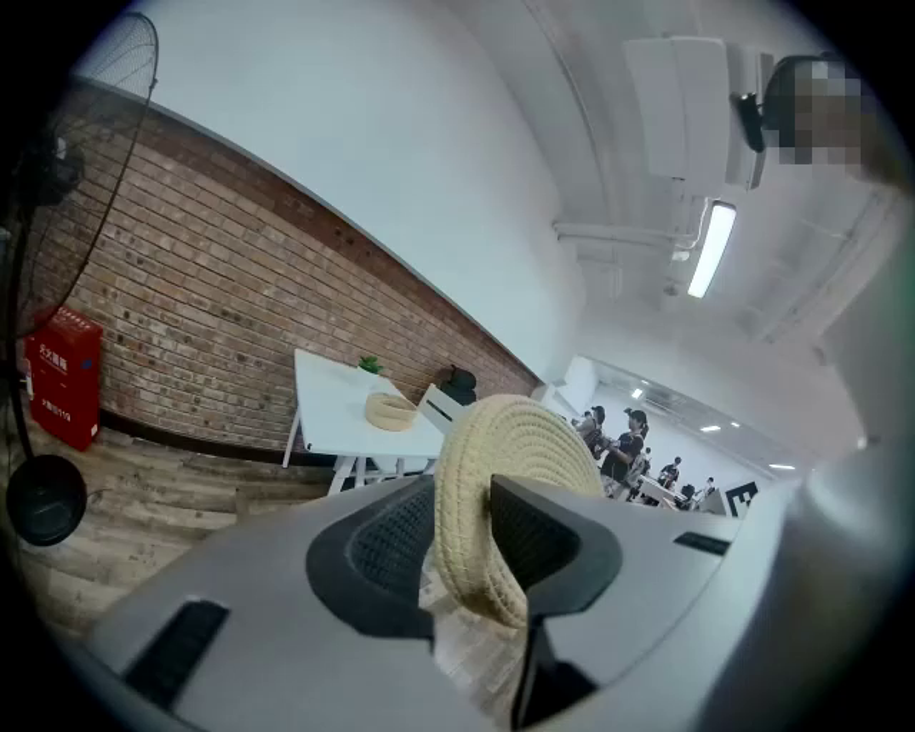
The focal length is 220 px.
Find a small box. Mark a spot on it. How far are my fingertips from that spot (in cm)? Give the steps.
Where the fingertips would meet: at (475, 467), depth ≈ 11.0 cm
Small box: at (389, 413), depth ≈ 72.7 cm
Ahead = object depth - fingertip depth = 72.7 - 11.0 = 61.7 cm
Right of the fingertips ≈ -25.6 cm
Down from the fingertips ≈ 10.8 cm
Straight-line distance = sqrt(ahead^2 + right^2 + down^2) = sqrt(61.7^2 + (-25.6)^2 + 10.8^2) = 67.7 cm
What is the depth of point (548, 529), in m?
0.067
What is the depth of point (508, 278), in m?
1.722
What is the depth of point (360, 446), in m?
0.556
